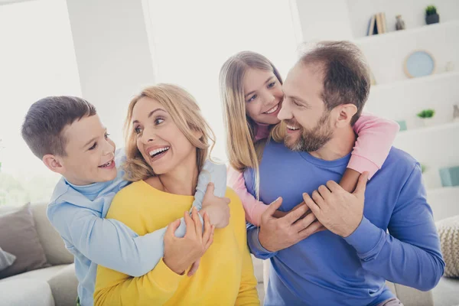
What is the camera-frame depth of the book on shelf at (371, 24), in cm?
406.2
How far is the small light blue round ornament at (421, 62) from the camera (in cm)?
407.4
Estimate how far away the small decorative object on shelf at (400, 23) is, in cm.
403.1
